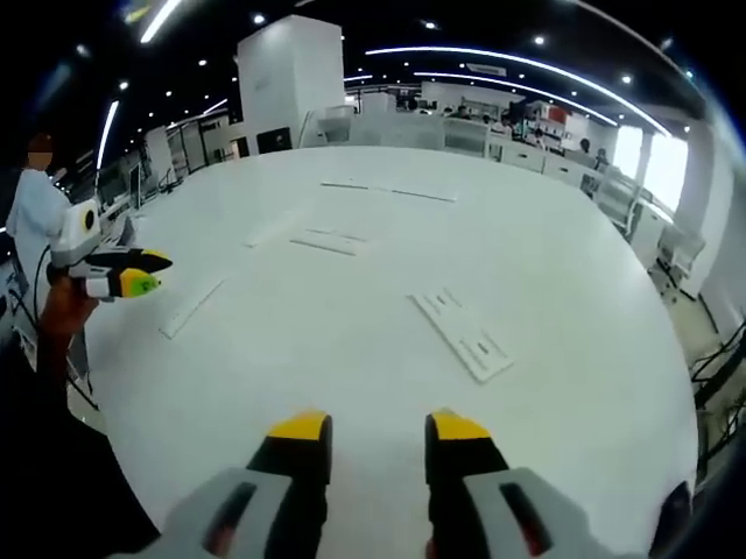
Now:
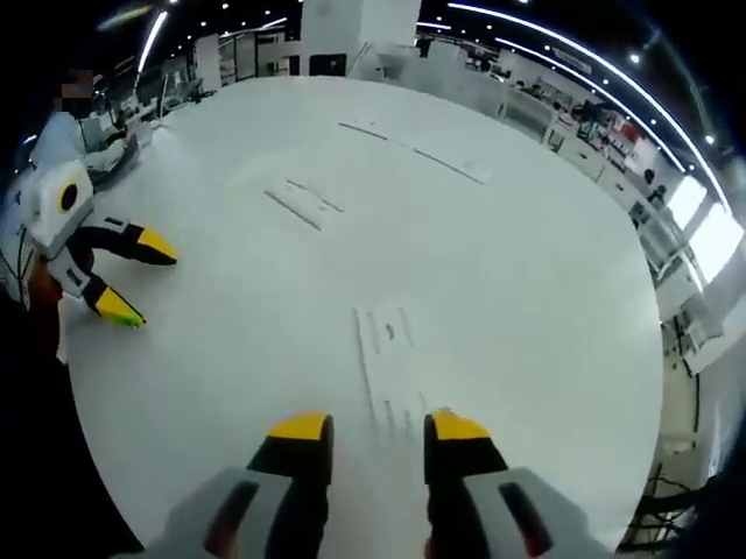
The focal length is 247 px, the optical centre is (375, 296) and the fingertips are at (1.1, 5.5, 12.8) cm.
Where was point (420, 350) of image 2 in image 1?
[469, 309]
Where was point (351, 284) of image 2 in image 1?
[399, 281]
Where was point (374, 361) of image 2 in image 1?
[440, 319]
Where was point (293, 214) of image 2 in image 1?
[325, 251]
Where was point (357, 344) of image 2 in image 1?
[422, 312]
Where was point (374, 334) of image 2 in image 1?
[433, 304]
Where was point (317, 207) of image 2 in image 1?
[344, 242]
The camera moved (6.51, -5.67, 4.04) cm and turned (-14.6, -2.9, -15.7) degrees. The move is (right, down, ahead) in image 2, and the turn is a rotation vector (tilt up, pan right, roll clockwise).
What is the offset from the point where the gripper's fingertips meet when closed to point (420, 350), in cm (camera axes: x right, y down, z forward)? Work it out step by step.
In image 1: (469, 309)
Lens distortion: small
Without the rotation = (469, 309) rotated by (14.6, 2.9, 15.7) degrees = (486, 274)
Disparity in y = 274 − 350 = -76 px
Pixels from centre = 274 − 296 = -22 px
Depth = (focal length × move down − pixels from centre × move ahead) / disparity = (247 × (-5.67) − (-22) × 4.04) / (-76) = (-1400.49 − (-88.88)) / (-76) = -1311.61 / (-76) = 17.3 cm
Right of the camera ≈ 3.3 cm
Down from the camera ≈ 3.9 cm
Offset = (right, down, depth) − fingertips = (3.3, 3.9, 17.3) − (1.1, 5.5, 12.8) = (2.2, -1.6, 4.5) cm
Would the fingertips close on that exact spot? no
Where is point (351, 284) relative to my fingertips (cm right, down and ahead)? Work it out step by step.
In image 1: (399, 281)
Lens distortion: small
Without the rotation = (399, 281) rotated by (14.6, 2.9, 15.7) degrees = (425, 225)
Disparity in x = 425 − 351 = 74 px
Pixels from centre = 425 − 375 = 50 px
Depth = (focal length × move right − pixels from centre × move ahead) / disparity = (247 × 6.51 − 50 × 4.04) / 74 = (1607.97 − 202) / 74 = 1405.97 / 74 = 19.0 cm
Right of the camera = (x − centre x) × depth / focal length = (351 − 375) × 19.0 / 247 = -1.8 cm
Down from the camera = (y − centre y) × depth / focal length = (284 − 296) × 19.0 / 247 = -0.9 cm
Offset = (right, down, depth) − fingertips = (-1.8, -0.9, 19.0) − (1.1, 5.5, 12.8) = (-2.9, -6.4, 6.2) cm
Would the fingertips close on that exact spot? no
